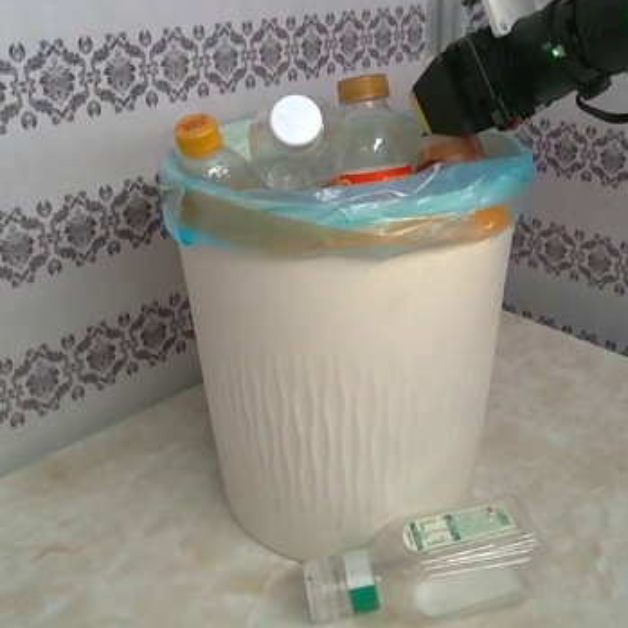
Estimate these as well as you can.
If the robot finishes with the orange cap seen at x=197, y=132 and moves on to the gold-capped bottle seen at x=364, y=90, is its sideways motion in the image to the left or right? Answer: right
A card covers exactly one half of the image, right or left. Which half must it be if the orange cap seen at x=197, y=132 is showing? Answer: right
